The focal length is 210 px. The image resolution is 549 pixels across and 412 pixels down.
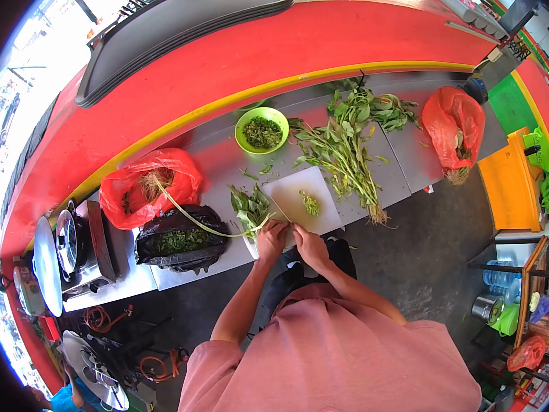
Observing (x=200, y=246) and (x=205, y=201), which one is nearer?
(x=200, y=246)

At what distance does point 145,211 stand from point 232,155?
1.211 ft

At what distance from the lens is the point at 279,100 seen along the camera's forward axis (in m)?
0.705

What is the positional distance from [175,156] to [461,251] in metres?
2.337

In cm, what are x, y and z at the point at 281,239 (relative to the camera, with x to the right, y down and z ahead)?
(2.0, 9.9, 61.3)

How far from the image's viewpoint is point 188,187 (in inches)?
25.71

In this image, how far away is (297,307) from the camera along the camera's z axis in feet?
1.328

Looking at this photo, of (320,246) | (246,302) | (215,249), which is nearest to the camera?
(246,302)

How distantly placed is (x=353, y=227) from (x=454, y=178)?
2.834 feet

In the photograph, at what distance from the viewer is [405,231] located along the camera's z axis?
56.05 inches

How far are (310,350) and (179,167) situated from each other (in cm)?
61.4

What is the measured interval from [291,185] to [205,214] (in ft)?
0.936

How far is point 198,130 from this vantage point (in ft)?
2.411

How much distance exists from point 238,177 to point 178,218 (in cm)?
24.2

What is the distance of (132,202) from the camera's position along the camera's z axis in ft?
2.267

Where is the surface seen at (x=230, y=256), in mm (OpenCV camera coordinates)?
(-145, 161, 658)

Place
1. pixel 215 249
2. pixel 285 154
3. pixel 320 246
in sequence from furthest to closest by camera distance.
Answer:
pixel 285 154 → pixel 215 249 → pixel 320 246

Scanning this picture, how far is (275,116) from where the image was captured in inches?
26.48

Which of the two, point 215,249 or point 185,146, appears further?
point 185,146

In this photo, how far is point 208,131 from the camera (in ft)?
2.480

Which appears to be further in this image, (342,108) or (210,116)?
(210,116)

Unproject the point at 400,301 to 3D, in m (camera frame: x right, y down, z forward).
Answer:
(1.020, 0.796, 1.369)

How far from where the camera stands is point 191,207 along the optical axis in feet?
2.086
